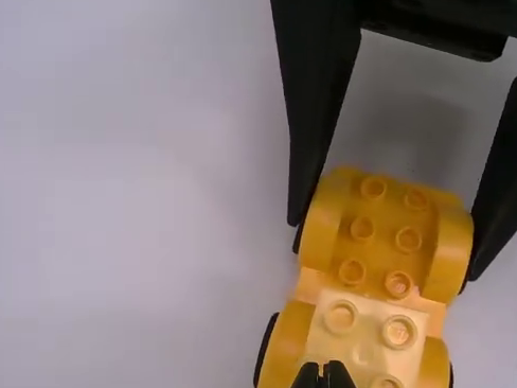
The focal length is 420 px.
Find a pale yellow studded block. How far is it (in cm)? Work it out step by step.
Location: (374, 336)
Endpoints: (304, 354), (416, 382)
Apparent size = √((416 - 304)² + (382 - 354)²) = 115 px
Real size ≈ 3.2 cm
Distance from the camera = focal length · real size / apparent size = 420 · 3.2 / 115 = 11.7 cm
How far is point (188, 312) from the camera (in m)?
0.158
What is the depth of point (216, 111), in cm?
18.6
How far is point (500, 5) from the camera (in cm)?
9.6
